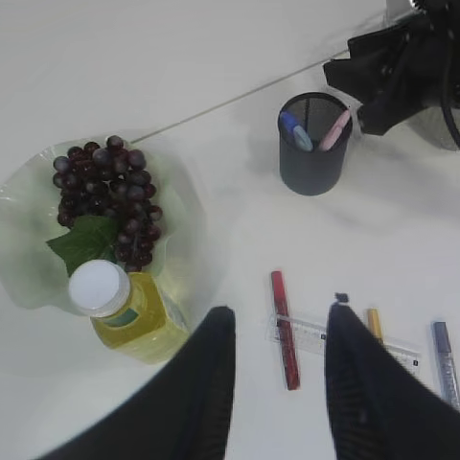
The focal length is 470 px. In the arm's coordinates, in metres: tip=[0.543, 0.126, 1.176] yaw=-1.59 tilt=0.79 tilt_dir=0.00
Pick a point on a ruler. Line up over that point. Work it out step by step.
Ruler: pixel (301, 333)
Going straight down, the gripper lands at: (282, 404)
Error right in the picture ≈ 0.022 m
Error up in the picture ≈ 0.073 m
Picture right, in the arm's axes = (cos(yaw), sin(yaw)) = (cos(-1.59), sin(-1.59)) = (-0.019, -1.000)
Picture up, in the arm's axes = (-sin(yaw), cos(yaw)) = (1.000, -0.019)
Move = error right × picture right + error up × picture up = 0.022 × (-0.019, -1.000) + 0.073 × (1.000, -0.019) = (0.073, -0.023) m
Target = tip + move = (0.543, 0.126) + (0.073, -0.023) = (0.616, 0.103) m
Length of the move = √(0.073² + (-0.023)²) = 0.077 m
Already lined up (within 0.02 m)? 0.077 ≥ 0.02, so no
